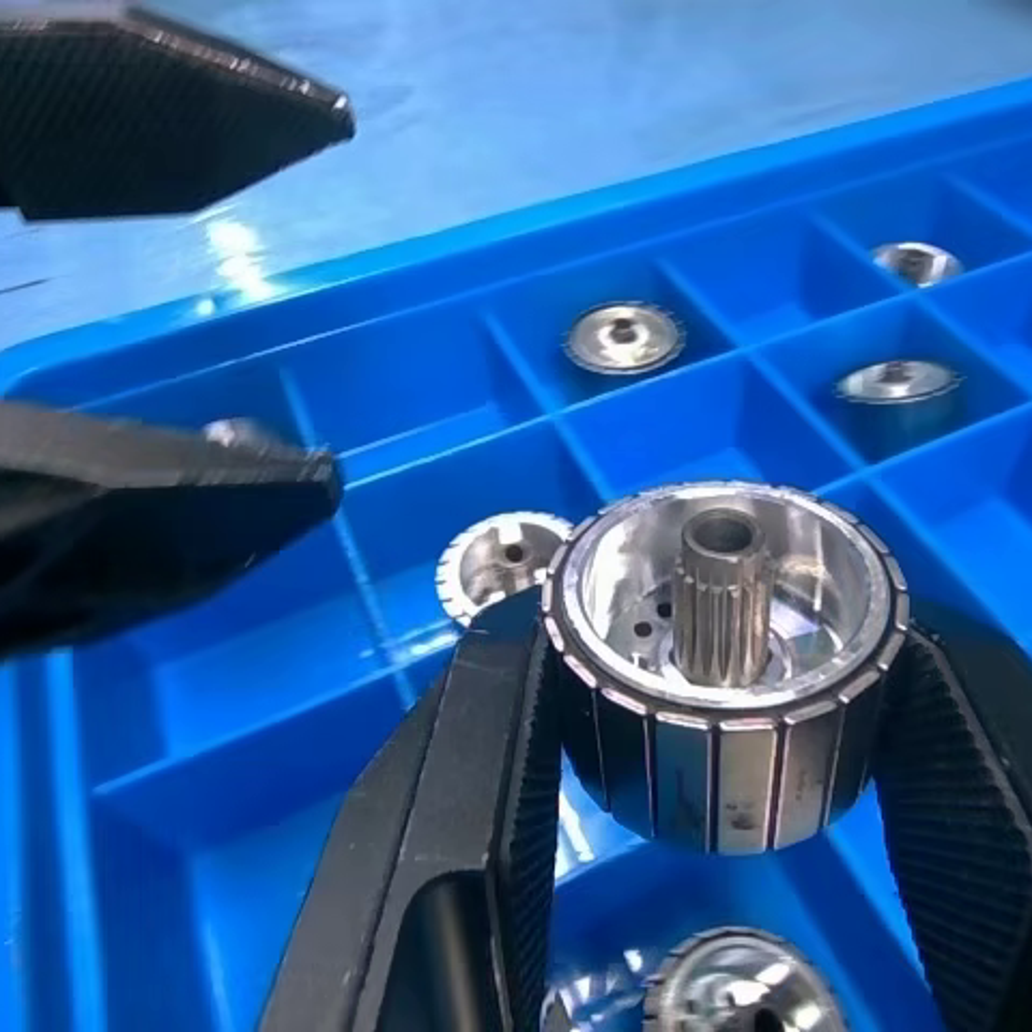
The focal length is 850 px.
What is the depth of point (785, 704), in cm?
7.3
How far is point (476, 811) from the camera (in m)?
0.062
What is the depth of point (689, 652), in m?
0.081
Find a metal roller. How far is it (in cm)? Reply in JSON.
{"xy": [723, 663], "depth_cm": 8.0}
